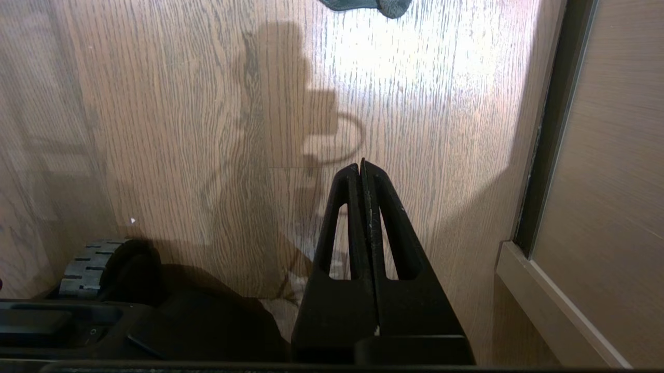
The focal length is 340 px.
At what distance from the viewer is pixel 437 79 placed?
431 mm

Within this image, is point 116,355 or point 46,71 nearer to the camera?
point 116,355

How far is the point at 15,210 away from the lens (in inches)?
20.00

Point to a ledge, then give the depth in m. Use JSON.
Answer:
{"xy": [550, 305], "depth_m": 0.406}

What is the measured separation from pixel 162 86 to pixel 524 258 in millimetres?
565

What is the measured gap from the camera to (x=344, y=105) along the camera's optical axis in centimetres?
44.3

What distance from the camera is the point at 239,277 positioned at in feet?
1.786

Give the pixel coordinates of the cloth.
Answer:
[365, 4]

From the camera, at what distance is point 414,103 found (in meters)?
0.442

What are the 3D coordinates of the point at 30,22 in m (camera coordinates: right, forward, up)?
(-0.375, 0.411, 0.203)

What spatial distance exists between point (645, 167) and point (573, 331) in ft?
0.633

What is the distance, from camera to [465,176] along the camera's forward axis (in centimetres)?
48.1

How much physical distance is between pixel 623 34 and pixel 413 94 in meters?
0.214

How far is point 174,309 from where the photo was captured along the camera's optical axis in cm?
44.3

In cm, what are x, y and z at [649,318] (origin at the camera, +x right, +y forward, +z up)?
(28.1, 28.4, -11.9)

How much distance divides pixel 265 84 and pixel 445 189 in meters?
0.296

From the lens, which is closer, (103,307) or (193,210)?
(103,307)

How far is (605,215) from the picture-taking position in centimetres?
33.4

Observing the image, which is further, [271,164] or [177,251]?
[177,251]
